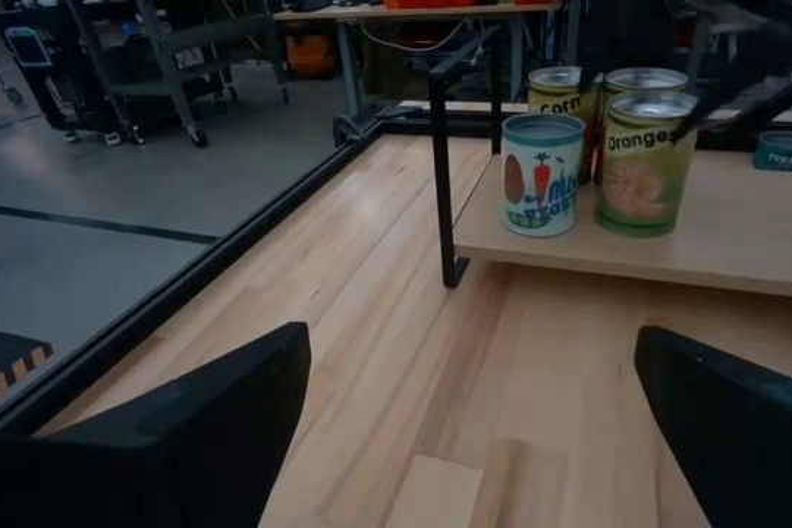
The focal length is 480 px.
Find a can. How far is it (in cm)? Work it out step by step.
Position in the image: (544, 137)
Edges: (537, 234), (545, 114)
Span in pixels = sqrt((545 - 537)^2 + (234 - 114)^2) = 120 px
Real span ≈ 9.8 cm
Distance from the camera = focal length * real span / span in pixels = 480 * 9.8 / 120 = 39.2 cm
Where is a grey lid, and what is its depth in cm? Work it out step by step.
Position in the image: (632, 78)
Edges: (606, 78), (687, 78)
Span in pixels = 687 - 606 = 81 px
Real span ≈ 6.2 cm
Distance from the camera = focal length * real span / span in pixels = 480 * 6.2 / 81 = 36.7 cm
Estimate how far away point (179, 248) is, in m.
2.20
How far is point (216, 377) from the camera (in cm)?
7.4
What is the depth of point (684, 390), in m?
0.09
